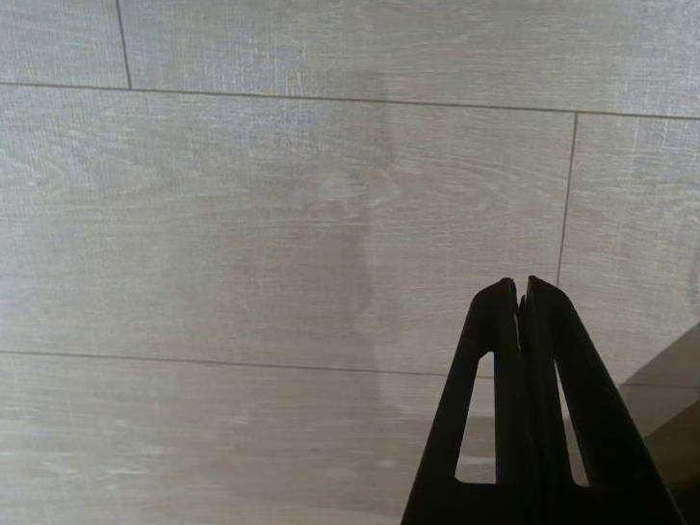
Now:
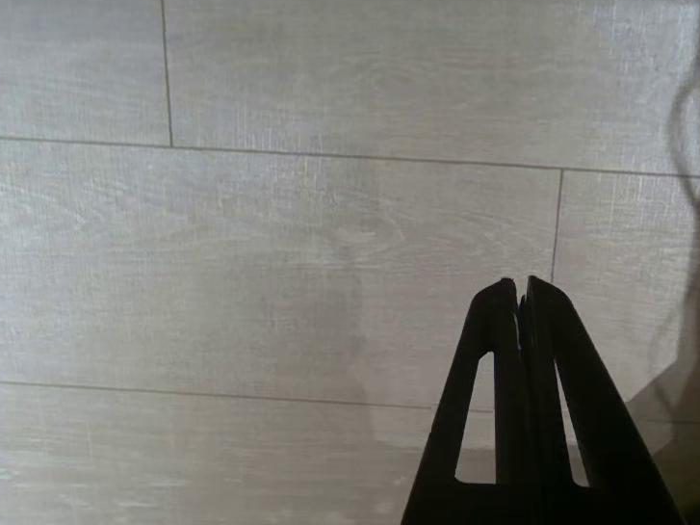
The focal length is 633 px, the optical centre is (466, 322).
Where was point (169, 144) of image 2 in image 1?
[128, 85]
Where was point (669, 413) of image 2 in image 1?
[686, 379]
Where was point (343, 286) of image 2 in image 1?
[332, 246]
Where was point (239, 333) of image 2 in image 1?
[221, 297]
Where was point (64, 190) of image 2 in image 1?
[13, 140]
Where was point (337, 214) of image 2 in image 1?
[322, 165]
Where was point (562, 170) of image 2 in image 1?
[577, 114]
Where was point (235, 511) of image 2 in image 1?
[229, 479]
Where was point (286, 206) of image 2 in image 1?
[265, 157]
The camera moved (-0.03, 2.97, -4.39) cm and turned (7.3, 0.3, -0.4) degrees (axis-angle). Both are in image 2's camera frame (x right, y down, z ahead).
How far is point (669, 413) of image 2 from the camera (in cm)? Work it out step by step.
Same point in image 1: (686, 379)
Lens distortion: small
Corrected for the turn = (686, 379) rotated by (-7.3, -0.3, 0.4) degrees = (686, 463)
Parallax in y = 463 − 413 = 50 px
Pixels from centre = 463 − 322 = 141 px
Depth = (focal length × move down − pixels from centre × move ahead) / parallax = (633 × 2.97 − 141 × (-4.39)) / 50 = (1880.01 − (-618.99)) / 50 = 2499 / 50 = 50.0 cm
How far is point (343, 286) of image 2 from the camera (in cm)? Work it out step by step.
Same point in image 1: (332, 246)
Lens distortion: small
Corrected for the turn = (332, 246) rotated by (-7.3, -0.3, 0.4) degrees = (330, 326)
Parallax in y = 326 − 286 = 40 px
Pixels from centre = 326 − 322 = 4 px
Depth = (focal length × move down − pixels from centre × move ahead) / parallax = (633 × 2.97 − 4 × (-4.39)) / 40 = (1880.01 − (-17.56)) / 40 = 1897.57 / 40 = 47.4 cm
